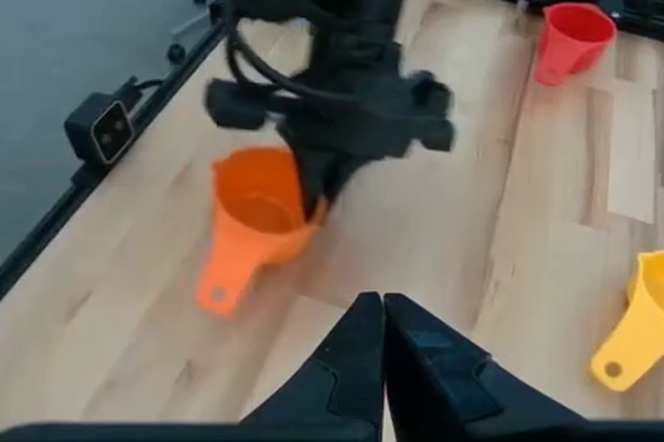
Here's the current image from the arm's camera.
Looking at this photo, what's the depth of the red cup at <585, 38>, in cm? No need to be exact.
60
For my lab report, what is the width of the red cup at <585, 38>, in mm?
67
